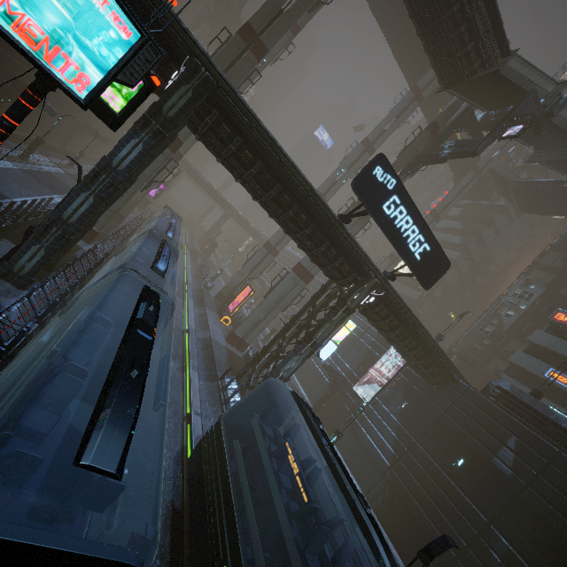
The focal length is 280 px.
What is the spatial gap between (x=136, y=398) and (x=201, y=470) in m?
7.81

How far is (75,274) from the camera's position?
15.3 m

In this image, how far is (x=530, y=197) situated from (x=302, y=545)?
47452mm

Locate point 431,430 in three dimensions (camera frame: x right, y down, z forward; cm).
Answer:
(1161, 1147, 2217)

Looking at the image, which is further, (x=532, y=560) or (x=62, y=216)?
(x=532, y=560)

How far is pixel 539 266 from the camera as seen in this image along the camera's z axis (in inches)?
1398

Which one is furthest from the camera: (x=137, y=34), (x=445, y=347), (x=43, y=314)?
(x=445, y=347)

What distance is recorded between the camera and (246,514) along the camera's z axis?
8148mm

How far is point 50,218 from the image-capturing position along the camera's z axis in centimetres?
1155

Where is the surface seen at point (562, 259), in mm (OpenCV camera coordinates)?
(33753, -2951, 34344)

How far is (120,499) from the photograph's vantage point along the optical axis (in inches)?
186

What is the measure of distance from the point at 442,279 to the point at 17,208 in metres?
51.7

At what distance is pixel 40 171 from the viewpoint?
83.3 ft

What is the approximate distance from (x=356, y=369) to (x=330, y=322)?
14.6 m

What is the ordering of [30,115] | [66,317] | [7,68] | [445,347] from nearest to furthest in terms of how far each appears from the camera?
[66,317]
[7,68]
[30,115]
[445,347]

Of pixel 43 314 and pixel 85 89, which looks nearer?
pixel 85 89

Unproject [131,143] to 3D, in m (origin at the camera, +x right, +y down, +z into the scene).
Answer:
(-6.23, -5.76, 11.63)

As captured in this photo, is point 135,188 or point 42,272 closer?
point 42,272

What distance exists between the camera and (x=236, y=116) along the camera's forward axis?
12.0 meters

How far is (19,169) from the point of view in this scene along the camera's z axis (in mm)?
22094

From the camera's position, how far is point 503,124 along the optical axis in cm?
2123

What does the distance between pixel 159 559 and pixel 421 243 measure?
16.3 m

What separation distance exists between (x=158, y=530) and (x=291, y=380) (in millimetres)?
24489
